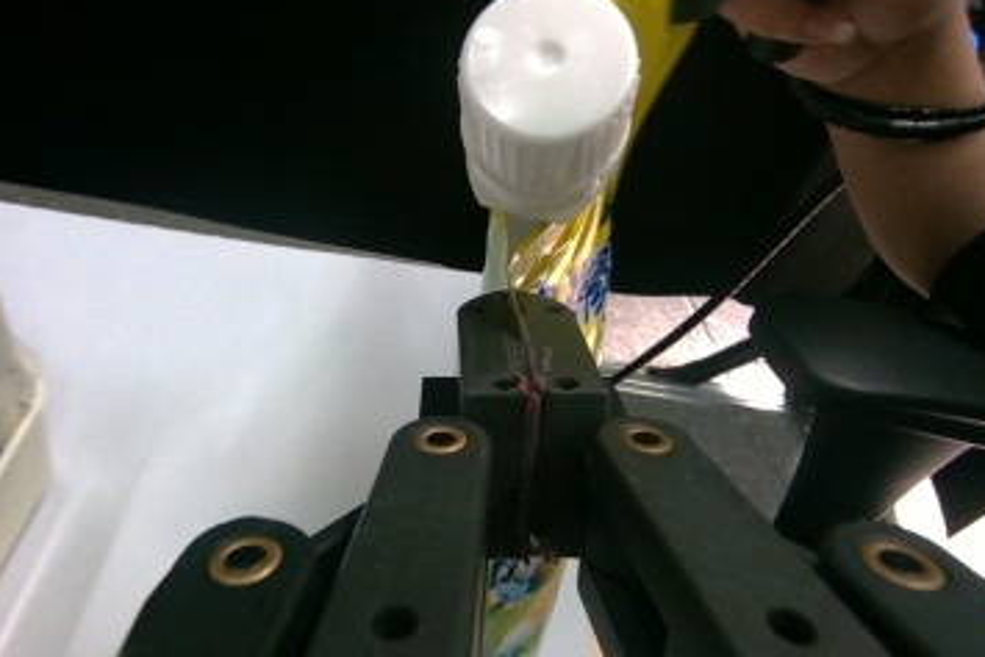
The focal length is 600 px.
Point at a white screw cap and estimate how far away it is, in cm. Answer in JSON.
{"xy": [547, 81], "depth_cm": 9.0}
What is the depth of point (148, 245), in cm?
38.1
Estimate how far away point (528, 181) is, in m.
0.097
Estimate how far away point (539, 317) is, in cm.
11.0
